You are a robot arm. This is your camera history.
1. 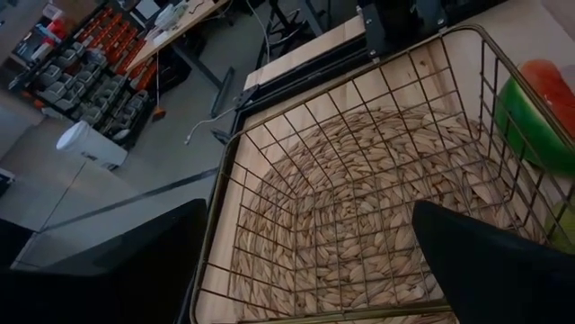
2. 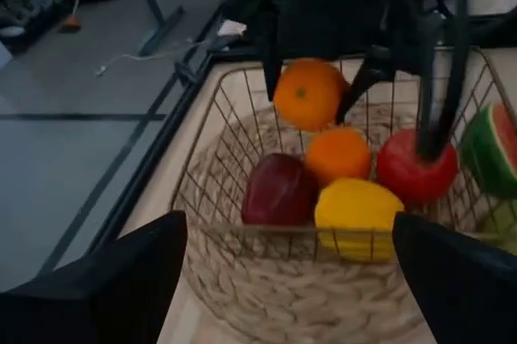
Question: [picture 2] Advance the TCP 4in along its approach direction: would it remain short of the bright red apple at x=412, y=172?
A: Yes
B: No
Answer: A: Yes

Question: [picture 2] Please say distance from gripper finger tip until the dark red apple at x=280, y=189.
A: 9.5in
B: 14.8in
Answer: A: 9.5in

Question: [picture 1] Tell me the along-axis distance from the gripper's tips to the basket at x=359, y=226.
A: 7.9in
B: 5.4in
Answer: A: 7.9in

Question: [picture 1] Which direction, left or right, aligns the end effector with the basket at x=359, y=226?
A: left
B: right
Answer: B: right

